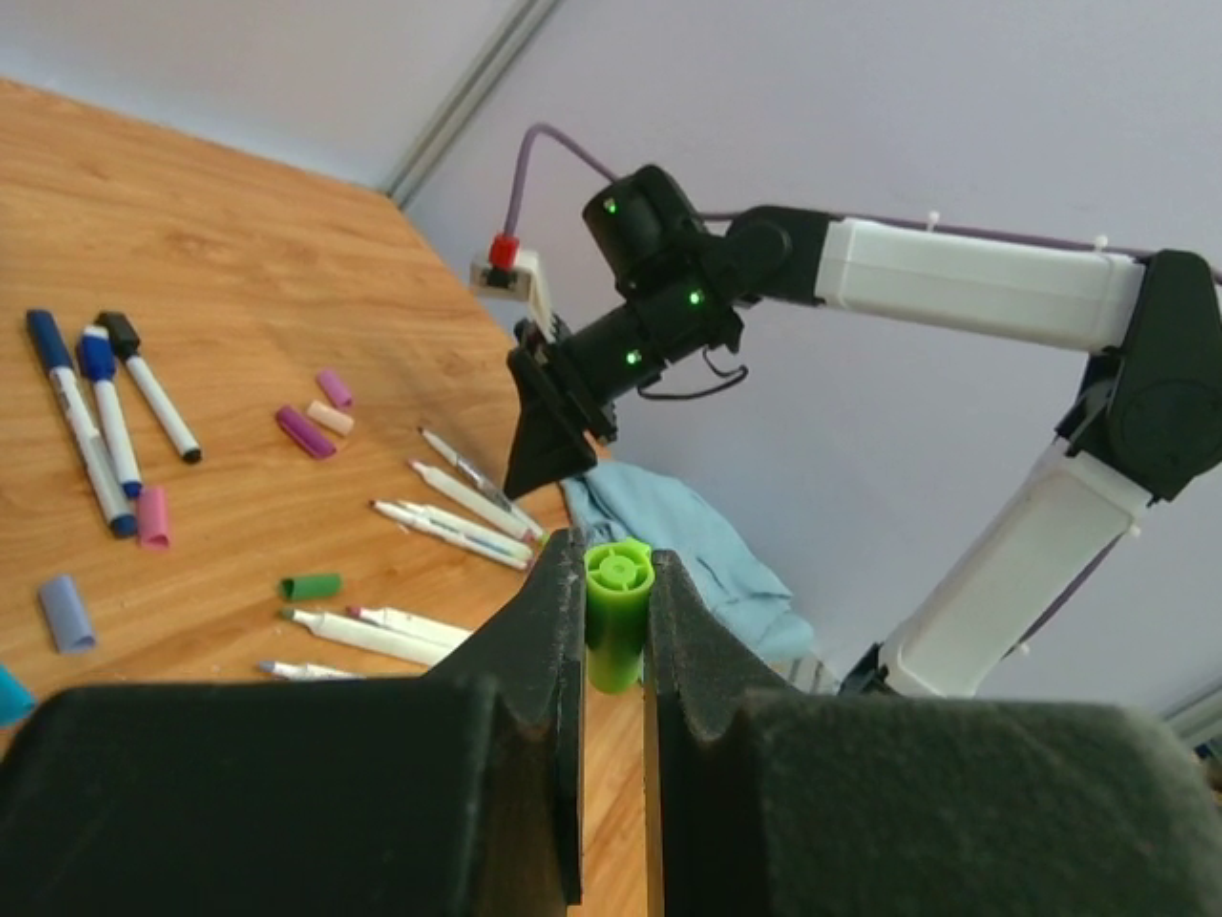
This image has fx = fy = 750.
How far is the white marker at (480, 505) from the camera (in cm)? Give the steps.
Physical size ≈ 10.3 cm
Edge pixels: (411, 463), (528, 535)
Size in pixels = √((528 - 411)² + (535 - 463)²) = 137 px
Depth = focal length · physical size / size in pixels = 750 · 10.3 / 137 = 56.4 cm
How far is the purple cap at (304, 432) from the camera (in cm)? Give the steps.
Physical size ≈ 4.2 cm
Edge pixels: (280, 408), (327, 456)
Size in pixels = √((327 - 280)² + (456 - 408)²) = 67 px
Depth = focal length · physical size / size in pixels = 750 · 4.2 / 67 = 47.0 cm
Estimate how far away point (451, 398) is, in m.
0.658
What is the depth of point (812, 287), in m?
0.473
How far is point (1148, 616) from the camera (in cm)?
73.1
